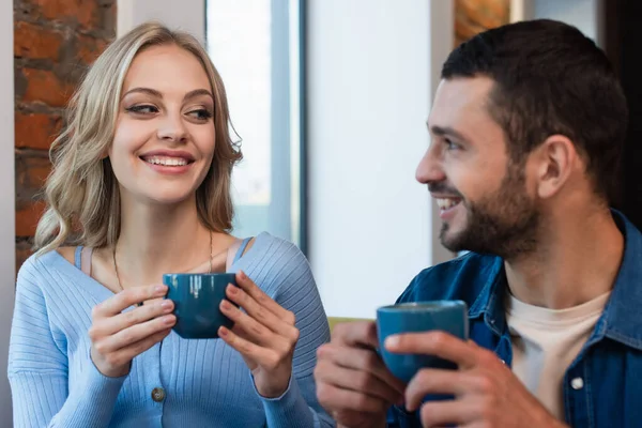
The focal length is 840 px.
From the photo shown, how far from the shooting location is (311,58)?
11.5ft

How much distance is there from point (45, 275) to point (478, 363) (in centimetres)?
109

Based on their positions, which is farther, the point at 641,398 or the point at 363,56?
the point at 363,56

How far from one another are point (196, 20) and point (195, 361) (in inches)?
39.4

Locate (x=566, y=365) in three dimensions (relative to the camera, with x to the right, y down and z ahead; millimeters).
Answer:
(372, 230, 1274)

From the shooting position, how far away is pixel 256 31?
3271 mm

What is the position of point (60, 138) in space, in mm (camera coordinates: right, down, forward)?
(-560, -162, 1808)

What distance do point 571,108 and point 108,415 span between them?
93 cm

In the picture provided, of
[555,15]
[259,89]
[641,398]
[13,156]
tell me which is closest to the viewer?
[641,398]

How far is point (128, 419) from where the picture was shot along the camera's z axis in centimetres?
158

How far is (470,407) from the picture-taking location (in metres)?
0.88

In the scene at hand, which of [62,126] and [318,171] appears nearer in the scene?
[62,126]

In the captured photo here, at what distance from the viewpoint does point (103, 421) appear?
146 cm

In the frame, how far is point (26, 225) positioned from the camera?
1.87 m

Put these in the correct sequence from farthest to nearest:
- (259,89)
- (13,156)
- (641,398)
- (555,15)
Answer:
(555,15)
(259,89)
(13,156)
(641,398)

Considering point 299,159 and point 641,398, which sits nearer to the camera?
point 641,398

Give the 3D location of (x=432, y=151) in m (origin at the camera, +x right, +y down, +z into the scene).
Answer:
(0.18, -0.10, 1.33)

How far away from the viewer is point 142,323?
1263 millimetres

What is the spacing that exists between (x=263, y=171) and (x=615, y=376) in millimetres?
2214

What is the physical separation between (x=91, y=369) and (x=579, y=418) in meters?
0.79

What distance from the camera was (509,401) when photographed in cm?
90

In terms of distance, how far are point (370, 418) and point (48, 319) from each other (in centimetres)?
79

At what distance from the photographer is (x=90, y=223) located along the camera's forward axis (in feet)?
5.99
